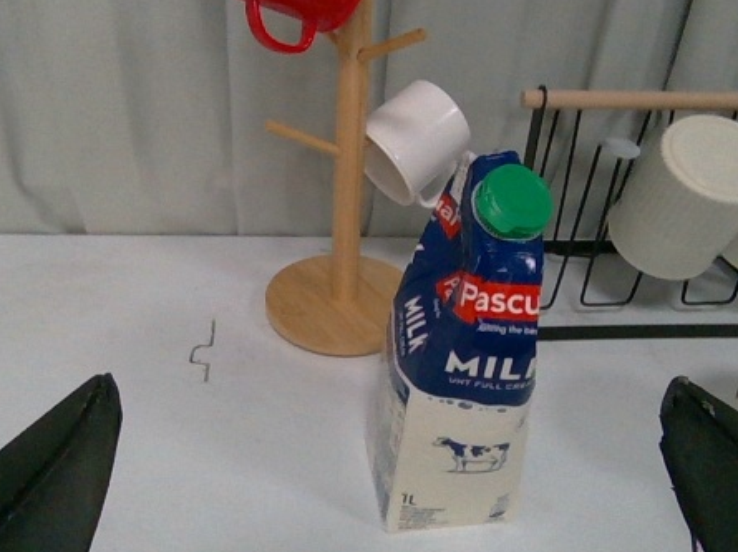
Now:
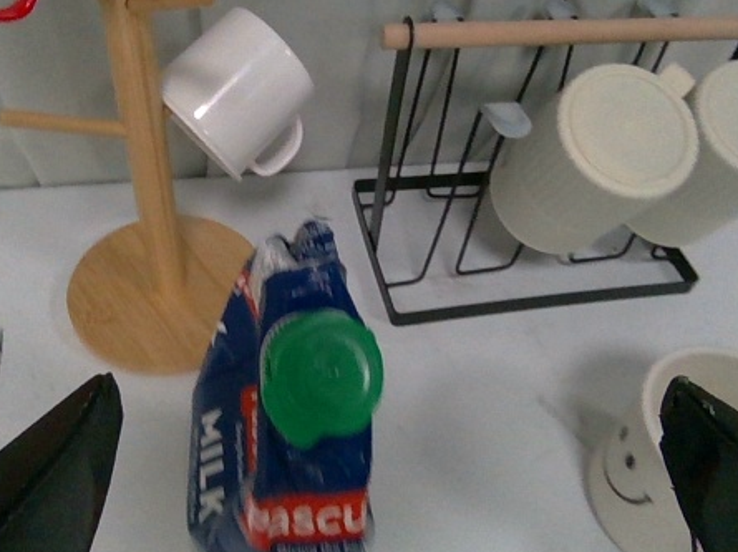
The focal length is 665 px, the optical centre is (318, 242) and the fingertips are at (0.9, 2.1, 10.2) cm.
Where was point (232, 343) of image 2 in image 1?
[427, 257]
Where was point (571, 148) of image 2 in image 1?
[674, 168]
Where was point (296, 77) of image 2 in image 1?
[459, 124]
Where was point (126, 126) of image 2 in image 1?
[341, 148]
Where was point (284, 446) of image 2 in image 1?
[489, 242]
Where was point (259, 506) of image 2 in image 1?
[471, 283]
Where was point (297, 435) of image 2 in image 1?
[503, 225]
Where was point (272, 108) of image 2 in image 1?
[442, 146]
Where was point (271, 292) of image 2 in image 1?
[476, 169]
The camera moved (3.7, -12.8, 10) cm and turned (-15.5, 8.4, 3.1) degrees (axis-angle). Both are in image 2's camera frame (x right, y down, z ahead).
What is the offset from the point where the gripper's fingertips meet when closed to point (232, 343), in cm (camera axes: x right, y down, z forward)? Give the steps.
Same point in image 1: (427, 257)
Lens distortion: small
Without the rotation = (427, 257) rotated by (15.5, -8.4, -3.1) degrees = (326, 71)
Shift in y = 71 - 343 = -272 px
Pixels from centre = 71 - 242 = -171 px
Depth = (focal length * move down - pixels from centre * move ahead) / shift = (665 * (-12.8) - (-171) * 10) / (-272) = (-8512 - (-1710)) / (-272) = -6802 / (-272) = 25.0 cm
Right of the camera = (x - centre x) * depth / focal length = (232 - 318) * 25.0 / 665 = -3.2 cm
Down from the camera = (y - centre y) * depth / focal length = (343 - 242) * 25.0 / 665 = 3.8 cm
Offset = (right, down, depth) - fingertips = (-3.2, 3.8, 25.0) - (0.9, 2.1, 10.2) = (-4.1, 1.7, 14.8) cm
If I closed now, would that point be between the fingertips? no
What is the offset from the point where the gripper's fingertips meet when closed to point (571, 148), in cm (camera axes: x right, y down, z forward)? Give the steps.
Same point in image 1: (674, 168)
Lens distortion: small
Without the rotation = (674, 168) rotated by (15.5, -8.4, -3.1) degrees = (567, -31)
Shift in y = -31 - 148 = -179 px
Pixels from centre = -31 - 242 = -273 px
Depth = (focal length * move down - pixels from centre * move ahead) / shift = (665 * (-12.8) - (-273) * 10) / (-179) = (-8512 - (-2730)) / (-179) = -5782 / (-179) = 32.3 cm
Right of the camera = (x - centre x) * depth / focal length = (571 - 318) * 32.3 / 665 = 12.3 cm
Down from the camera = (y - centre y) * depth / focal length = (148 - 242) * 32.3 / 665 = -4.6 cm
Offset = (right, down, depth) - fingertips = (12.3, -4.6, 32.3) - (0.9, 2.1, 10.2) = (11.4, -6.7, 22.1) cm
If I closed now, would that point be between the fingertips? no
